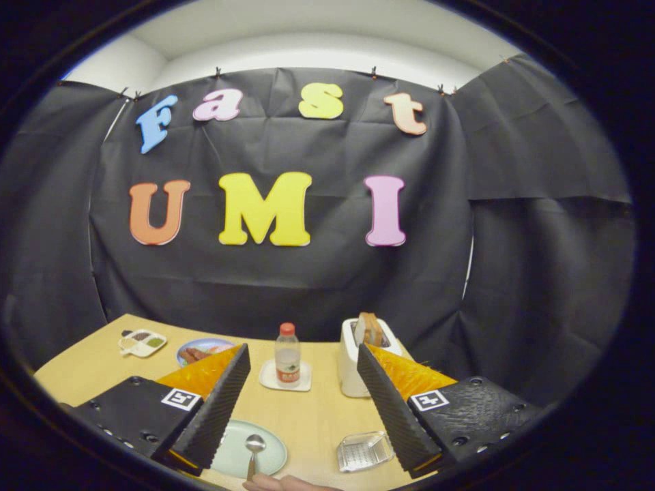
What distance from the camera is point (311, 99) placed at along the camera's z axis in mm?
776

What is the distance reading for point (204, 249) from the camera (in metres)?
0.753

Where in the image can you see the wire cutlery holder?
(366, 451)

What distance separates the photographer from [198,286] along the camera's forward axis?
0.752 m

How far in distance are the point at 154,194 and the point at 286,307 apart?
0.799 m

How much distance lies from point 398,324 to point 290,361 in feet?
1.919

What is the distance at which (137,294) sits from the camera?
70.6cm

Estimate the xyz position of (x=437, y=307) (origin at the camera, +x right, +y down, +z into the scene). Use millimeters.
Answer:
(484, 304, 831)

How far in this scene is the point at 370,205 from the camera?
31.94 inches

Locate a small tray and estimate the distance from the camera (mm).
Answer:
(141,343), 448 mm

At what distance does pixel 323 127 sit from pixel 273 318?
2.988 feet

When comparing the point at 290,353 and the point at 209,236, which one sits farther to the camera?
the point at 209,236

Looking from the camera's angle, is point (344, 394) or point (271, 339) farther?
point (271, 339)

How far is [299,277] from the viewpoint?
2.620ft

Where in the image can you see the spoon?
[254,447]

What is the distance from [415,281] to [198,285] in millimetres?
874

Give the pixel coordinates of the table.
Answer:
[91, 369]

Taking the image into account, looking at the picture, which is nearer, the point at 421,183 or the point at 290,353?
the point at 290,353

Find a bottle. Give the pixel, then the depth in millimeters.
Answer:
[287, 359], 407 millimeters

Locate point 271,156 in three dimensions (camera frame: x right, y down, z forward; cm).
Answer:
(-21.1, -39.9, 77.0)

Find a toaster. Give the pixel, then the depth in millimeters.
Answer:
(351, 367), 392 millimeters

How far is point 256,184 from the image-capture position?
76.9cm

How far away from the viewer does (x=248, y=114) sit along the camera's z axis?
74.4cm
